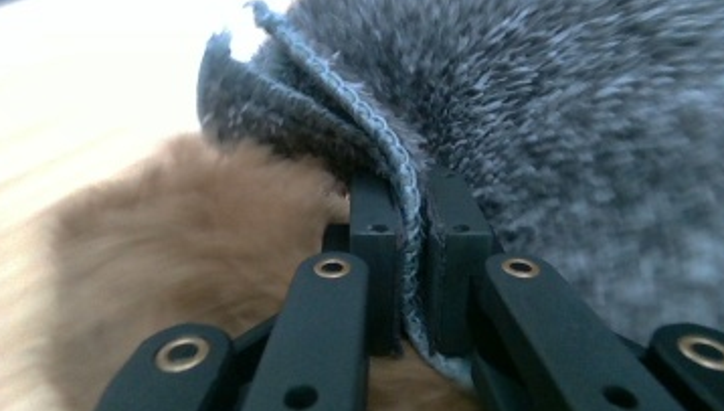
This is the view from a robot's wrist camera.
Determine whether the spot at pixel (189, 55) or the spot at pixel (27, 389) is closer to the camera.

The spot at pixel (27, 389).

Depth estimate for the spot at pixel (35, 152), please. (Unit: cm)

25.7 centimetres.

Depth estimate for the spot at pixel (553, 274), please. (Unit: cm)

7.5 centimetres.

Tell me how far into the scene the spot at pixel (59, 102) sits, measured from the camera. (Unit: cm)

27.8 centimetres.

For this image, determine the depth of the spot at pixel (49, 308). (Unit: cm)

20.8 centimetres.

